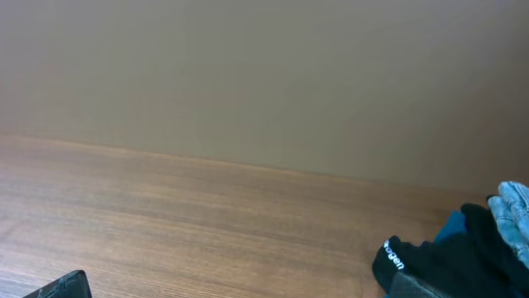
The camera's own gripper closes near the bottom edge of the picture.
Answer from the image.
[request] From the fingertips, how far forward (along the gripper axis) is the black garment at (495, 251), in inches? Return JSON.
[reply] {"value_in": 8.9}
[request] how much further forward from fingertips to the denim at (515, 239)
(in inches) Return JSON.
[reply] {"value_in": 9.0}
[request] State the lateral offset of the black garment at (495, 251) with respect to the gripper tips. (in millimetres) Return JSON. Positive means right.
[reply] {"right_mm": 294}
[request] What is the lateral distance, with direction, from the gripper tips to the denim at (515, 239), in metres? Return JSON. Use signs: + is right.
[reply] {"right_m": 0.312}
